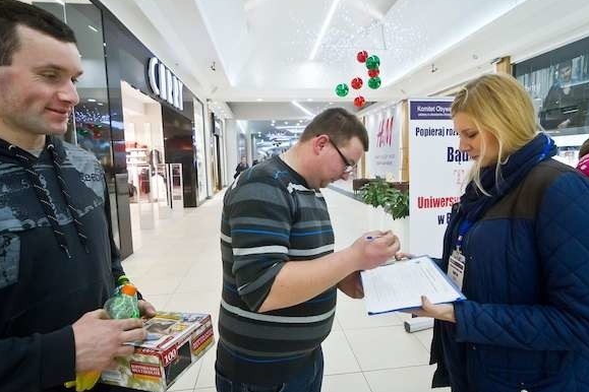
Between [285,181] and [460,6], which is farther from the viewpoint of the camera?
[460,6]

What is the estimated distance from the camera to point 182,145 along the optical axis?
950cm

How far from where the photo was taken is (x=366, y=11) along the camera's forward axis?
755cm

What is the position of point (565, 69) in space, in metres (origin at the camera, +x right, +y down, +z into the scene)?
(4.88, -2.28, 6.13)

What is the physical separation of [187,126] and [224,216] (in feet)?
29.3

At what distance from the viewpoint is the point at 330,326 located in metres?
1.17

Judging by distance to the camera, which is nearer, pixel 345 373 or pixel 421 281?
pixel 421 281

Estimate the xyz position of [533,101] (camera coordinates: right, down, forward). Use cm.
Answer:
(72, -29, 103)

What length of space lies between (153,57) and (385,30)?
5.26 m

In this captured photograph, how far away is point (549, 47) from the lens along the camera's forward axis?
6.26m

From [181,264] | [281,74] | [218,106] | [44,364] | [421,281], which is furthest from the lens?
[218,106]

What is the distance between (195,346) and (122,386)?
192 mm

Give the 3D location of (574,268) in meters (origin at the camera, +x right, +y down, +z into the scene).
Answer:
(0.67, 0.18, 0.82)

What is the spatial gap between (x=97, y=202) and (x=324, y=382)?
1767mm

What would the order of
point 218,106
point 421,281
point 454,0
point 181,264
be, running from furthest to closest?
point 218,106 > point 454,0 > point 181,264 > point 421,281

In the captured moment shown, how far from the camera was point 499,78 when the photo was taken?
100cm

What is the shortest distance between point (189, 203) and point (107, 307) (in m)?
9.22

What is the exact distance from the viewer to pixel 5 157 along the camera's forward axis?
0.84 meters

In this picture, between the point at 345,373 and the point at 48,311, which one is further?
the point at 345,373

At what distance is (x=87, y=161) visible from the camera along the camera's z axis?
3.67ft

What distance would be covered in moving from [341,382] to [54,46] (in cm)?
220

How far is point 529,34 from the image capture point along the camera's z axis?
5.92m

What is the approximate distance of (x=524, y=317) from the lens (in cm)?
87
